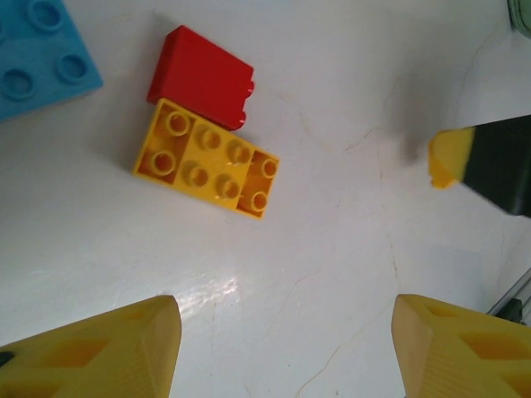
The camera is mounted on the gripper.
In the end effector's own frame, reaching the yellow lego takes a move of 3.2 centimeters left, 1.7 centimeters up and 6.7 centimeters forward.
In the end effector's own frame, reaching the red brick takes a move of 3.5 centimeters left, 4.8 centimeters up and 8.3 centimeters forward.
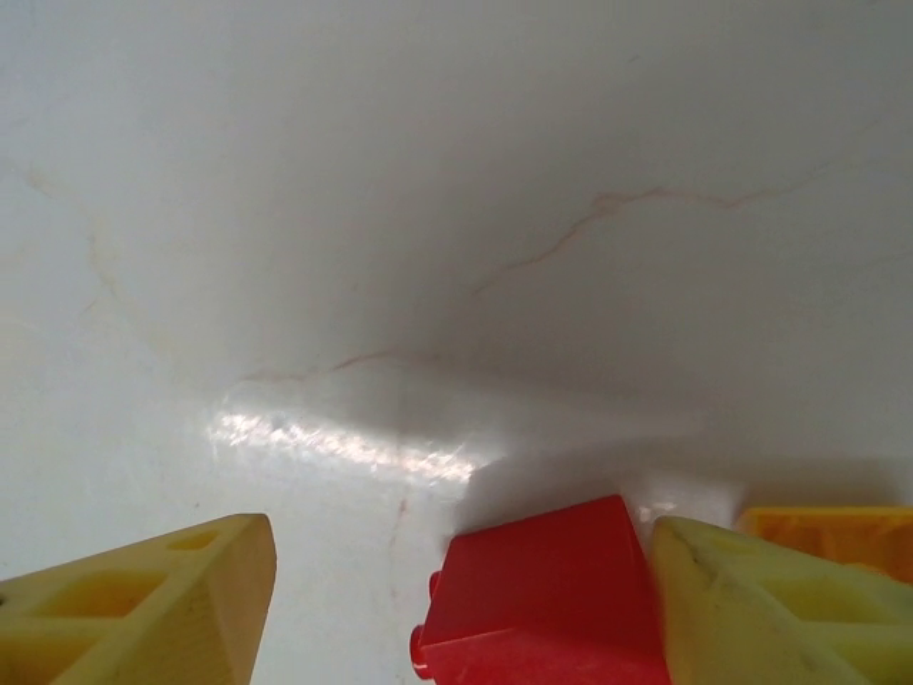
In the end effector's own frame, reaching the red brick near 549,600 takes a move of 1.5 centimeters right, 1.1 centimeters down and 0.2 centimeters back.
